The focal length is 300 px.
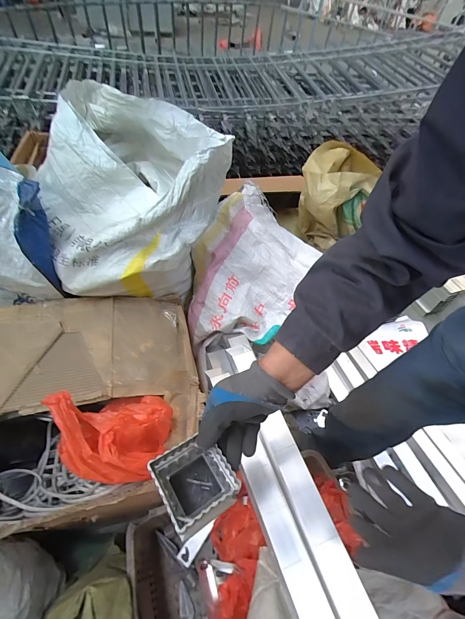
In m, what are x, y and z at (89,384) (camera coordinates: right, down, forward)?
(-0.301, 0.157, 0.635)

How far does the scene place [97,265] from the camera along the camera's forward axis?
677 millimetres

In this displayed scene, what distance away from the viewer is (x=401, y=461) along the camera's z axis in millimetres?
1027

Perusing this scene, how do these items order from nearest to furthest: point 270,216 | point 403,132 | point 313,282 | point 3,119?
1. point 313,282
2. point 270,216
3. point 3,119
4. point 403,132

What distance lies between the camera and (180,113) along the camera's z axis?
2.444 ft

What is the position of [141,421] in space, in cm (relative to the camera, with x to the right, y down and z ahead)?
(-16.6, 20.4, 54.9)

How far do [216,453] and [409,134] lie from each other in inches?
104.89

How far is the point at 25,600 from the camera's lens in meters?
0.568

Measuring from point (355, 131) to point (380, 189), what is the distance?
2090 mm

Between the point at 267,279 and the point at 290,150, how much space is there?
1615mm

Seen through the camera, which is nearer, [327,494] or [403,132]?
[327,494]

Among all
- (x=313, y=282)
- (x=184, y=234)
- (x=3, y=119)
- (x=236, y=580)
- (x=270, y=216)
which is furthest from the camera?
(x=3, y=119)

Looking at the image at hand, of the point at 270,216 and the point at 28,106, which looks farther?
the point at 28,106

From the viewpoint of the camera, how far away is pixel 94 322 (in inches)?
28.05

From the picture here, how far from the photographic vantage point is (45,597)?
63.7 cm

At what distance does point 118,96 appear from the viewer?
0.783 m

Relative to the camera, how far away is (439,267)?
33.2 cm

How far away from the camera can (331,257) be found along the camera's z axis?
39.5 centimetres

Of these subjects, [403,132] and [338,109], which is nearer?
[338,109]

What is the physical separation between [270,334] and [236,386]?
0.480 m

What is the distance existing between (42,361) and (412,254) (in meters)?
0.719

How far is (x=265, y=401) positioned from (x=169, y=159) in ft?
2.405

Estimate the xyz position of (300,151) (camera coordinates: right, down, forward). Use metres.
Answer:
(0.476, -1.108, 2.115)
